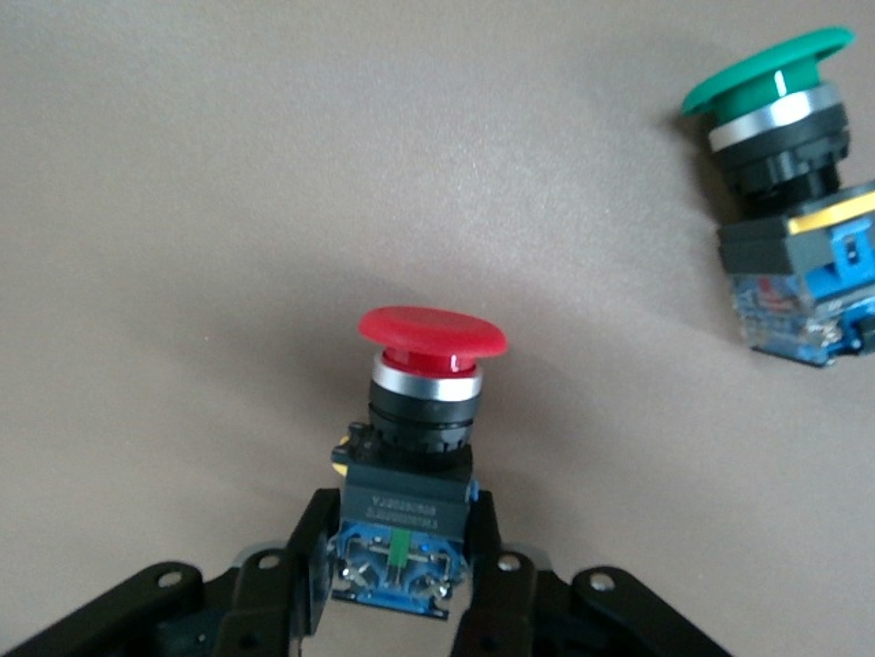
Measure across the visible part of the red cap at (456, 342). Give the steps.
Actual size ~ 3.3 cm
Endpoints: (379, 342), (506, 342)
Size in the image = 506 - 379 = 127 px
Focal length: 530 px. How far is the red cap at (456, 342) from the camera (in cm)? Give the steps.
Distance = focal length * actual size / size in the image = 530 * 3.3 / 127 = 13.8 cm
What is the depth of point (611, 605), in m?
0.101
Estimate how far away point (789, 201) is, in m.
0.130
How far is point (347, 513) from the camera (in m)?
0.136
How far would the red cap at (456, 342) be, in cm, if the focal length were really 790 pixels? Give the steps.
Distance = focal length * actual size / size in the image = 790 * 3.3 / 127 = 20.5 cm
